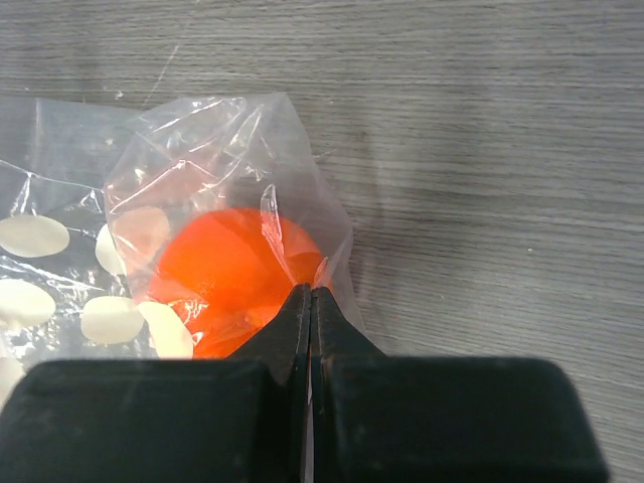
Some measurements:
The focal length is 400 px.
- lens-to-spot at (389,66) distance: 16.6cm
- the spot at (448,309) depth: 18.4cm
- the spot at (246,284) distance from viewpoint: 14.8cm
